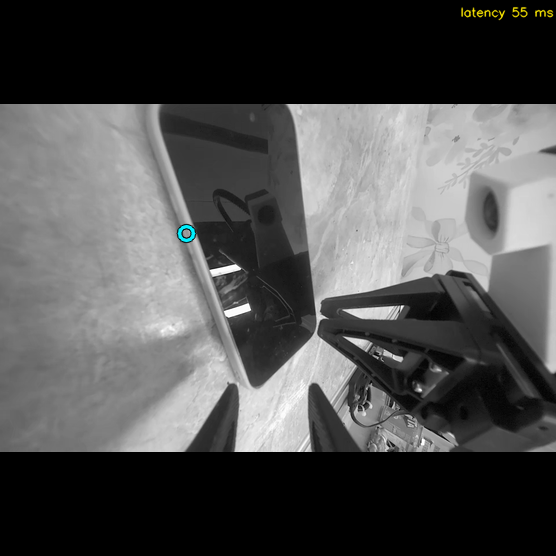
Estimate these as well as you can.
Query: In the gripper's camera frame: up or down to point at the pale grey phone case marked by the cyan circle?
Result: In the gripper's camera frame, the direction toward the pale grey phone case marked by the cyan circle is up.
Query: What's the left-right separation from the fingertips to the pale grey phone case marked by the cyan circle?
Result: To be in line with the pale grey phone case marked by the cyan circle, the fingertips should slide 0.038 m left.
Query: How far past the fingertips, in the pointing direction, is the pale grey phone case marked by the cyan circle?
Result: The forward offset of the pale grey phone case marked by the cyan circle from the gripper's fingertips along the approach axis is 0.026 m.
